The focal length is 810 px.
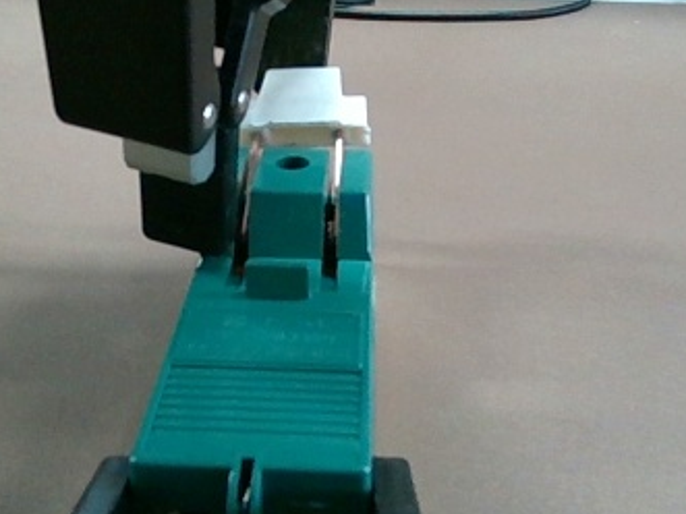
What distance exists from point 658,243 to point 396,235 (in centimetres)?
8.9

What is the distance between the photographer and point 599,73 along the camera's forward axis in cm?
44.4

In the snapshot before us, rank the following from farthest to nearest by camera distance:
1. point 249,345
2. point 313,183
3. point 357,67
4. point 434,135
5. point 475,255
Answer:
point 357,67 > point 434,135 > point 475,255 > point 313,183 > point 249,345

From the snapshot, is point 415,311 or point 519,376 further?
point 415,311

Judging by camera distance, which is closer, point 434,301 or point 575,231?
point 434,301

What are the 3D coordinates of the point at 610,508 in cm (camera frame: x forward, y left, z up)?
(17.3, -5.7, -5.4)

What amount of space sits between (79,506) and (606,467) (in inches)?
4.50

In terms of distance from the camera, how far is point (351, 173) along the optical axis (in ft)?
0.67

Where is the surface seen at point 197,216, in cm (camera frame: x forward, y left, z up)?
(18.9, 3.4, 1.0)

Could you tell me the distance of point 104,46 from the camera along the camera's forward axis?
0.14 metres

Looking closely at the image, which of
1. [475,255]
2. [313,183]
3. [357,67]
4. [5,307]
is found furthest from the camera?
[357,67]

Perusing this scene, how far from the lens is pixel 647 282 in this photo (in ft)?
0.83

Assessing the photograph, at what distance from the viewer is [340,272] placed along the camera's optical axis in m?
0.19

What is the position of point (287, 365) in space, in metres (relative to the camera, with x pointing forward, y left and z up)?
(0.163, 0.011, -0.022)

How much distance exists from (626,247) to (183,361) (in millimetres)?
170

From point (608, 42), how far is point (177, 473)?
17.45 inches

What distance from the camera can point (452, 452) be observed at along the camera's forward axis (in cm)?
18.7

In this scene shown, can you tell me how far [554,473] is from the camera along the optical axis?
182 mm

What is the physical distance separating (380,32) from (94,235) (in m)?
0.29

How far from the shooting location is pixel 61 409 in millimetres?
196

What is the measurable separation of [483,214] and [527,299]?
0.06m

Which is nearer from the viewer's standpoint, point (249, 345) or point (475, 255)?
point (249, 345)

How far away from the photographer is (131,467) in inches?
5.59
